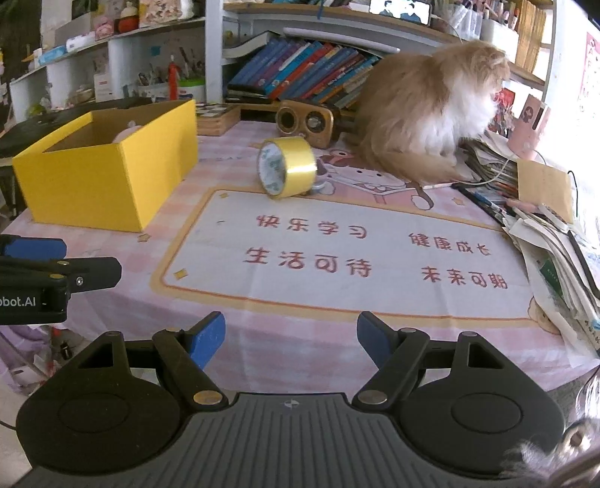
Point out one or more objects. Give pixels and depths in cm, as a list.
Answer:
- printed pink mat [338, 259]: 29.8 cm
- small brown radio [305, 122]: 52.3 cm
- yellow cardboard box [109, 176]: 25.5 cm

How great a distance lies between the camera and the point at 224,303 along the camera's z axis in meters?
0.245

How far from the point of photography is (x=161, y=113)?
399 millimetres

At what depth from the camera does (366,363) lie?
0.227m

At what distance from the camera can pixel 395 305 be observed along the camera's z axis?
255 mm

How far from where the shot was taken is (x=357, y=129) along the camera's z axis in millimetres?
554

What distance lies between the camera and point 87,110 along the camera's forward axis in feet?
2.185

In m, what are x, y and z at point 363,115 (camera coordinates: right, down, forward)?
(0.154, -0.280, 0.523)

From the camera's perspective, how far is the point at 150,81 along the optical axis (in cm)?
74.1

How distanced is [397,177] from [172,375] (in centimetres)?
50.0

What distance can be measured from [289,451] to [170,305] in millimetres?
225

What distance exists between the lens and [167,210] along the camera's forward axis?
34.7cm

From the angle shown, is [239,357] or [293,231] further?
[293,231]

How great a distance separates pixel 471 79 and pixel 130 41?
103.4 cm

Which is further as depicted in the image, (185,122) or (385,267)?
(185,122)

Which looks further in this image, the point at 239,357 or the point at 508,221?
the point at 508,221

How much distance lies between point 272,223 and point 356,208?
0.123m

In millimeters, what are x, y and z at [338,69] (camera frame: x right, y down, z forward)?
(132, -480, 631)
